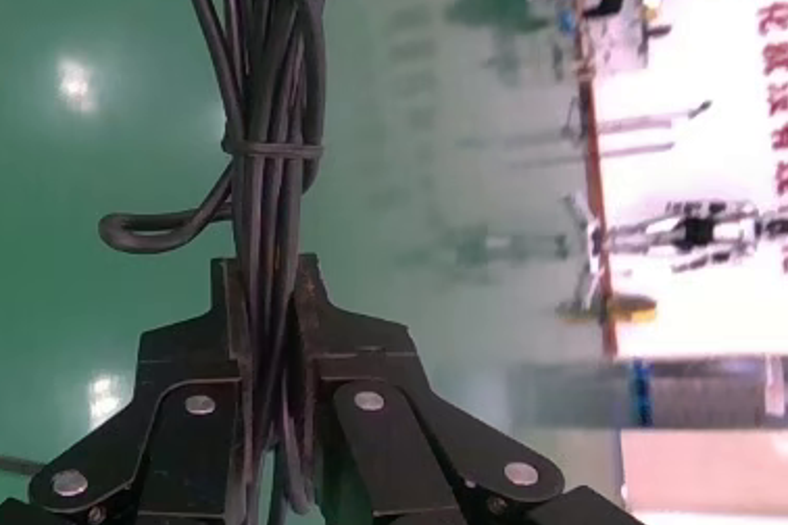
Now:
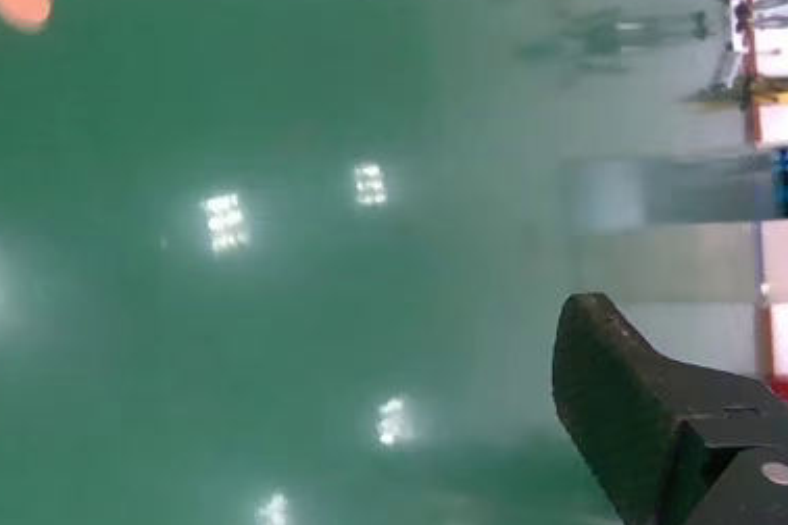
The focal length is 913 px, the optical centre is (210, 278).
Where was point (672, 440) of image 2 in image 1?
on the gripper
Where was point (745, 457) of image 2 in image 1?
on the gripper
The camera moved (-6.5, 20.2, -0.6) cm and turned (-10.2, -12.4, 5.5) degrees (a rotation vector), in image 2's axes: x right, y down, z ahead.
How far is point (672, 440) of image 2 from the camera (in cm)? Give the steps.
In image 1: it moves with the camera, so can't triangulate
Depth by eye ~ 11.2 cm
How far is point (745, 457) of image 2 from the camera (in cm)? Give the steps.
In image 1: it moves with the camera, so can't triangulate
Depth by eye ~ 10.1 cm
